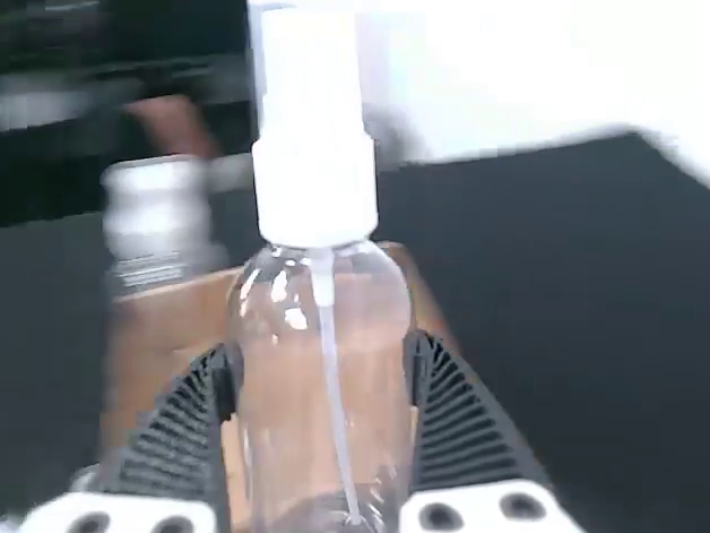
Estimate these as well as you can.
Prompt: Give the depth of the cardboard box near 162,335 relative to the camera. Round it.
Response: 31 centimetres

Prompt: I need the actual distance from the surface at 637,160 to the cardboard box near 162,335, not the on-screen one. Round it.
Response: 41 centimetres

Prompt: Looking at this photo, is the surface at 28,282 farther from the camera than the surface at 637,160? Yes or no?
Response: No

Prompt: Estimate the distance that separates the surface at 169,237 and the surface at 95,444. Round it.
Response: 16 centimetres

